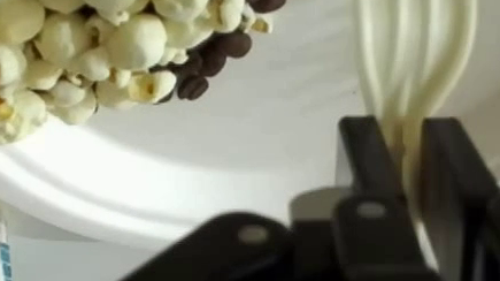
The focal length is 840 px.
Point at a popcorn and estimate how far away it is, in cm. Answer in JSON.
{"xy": [137, 39], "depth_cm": 19.7}
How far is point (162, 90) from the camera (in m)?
0.219
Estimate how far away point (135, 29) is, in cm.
19.7
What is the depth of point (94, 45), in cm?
20.5
